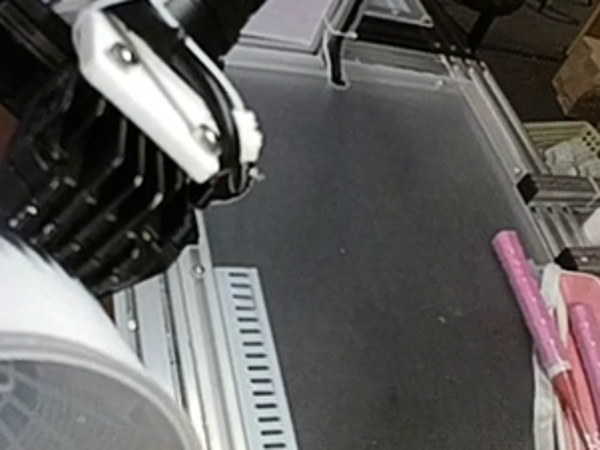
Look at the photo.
(1) farther from camera: the spot at [188, 26] or the spot at [545, 34]?
Solution: the spot at [545, 34]
(2) Check whether the spot at [391, 208] lies at a greater depth than the spot at [152, 407].
Solution: yes
(3) Ranking the spot at [284, 373] and the spot at [114, 188] by distance from the camera, which comes out farther?
Solution: the spot at [284, 373]
(4) What's the distance from my viewpoint to the spot at [246, 269]? Report lengths in cm.
Solution: 58.5 centimetres
(5) Please estimate how far the spot at [391, 208] lies from the spot at [545, 34]. Report lengths in cm.
Solution: 278.1 centimetres
(6) In the actual world, the spot at [246, 269] is how far from the spot at [284, 373]? Report lengths in cm.
Solution: 10.1 centimetres
